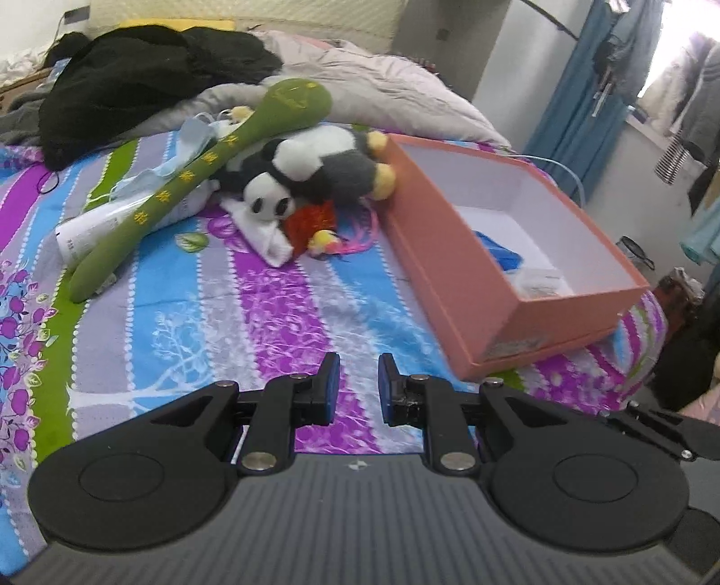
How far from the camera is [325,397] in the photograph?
9.7 centimetres

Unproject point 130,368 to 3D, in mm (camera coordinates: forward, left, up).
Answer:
(241, 203, -75)

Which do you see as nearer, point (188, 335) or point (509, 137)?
point (188, 335)

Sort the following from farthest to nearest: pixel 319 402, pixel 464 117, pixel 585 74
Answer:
pixel 585 74, pixel 464 117, pixel 319 402

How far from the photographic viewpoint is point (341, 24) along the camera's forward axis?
1545 millimetres

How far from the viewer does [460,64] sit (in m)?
1.799

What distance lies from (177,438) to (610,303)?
43.7 cm

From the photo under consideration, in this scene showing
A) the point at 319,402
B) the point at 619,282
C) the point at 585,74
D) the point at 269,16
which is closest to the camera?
the point at 319,402

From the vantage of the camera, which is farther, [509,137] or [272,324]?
[509,137]

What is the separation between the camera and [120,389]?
0.224 m

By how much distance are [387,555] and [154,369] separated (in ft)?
0.935

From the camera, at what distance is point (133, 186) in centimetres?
32.7

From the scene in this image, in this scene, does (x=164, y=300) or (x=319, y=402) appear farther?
(x=164, y=300)

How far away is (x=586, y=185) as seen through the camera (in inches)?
77.47

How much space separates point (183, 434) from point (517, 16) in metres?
2.305

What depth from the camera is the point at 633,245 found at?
5.496 feet

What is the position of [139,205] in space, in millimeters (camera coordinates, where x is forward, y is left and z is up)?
(325, 258, 90)

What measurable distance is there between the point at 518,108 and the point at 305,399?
2502mm

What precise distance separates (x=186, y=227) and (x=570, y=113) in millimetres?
2586

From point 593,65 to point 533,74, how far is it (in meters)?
0.478

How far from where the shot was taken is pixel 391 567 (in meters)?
0.035

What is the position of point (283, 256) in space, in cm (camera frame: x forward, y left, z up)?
(37.7, 8.8, 3.1)

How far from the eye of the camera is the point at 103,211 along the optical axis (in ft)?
1.003
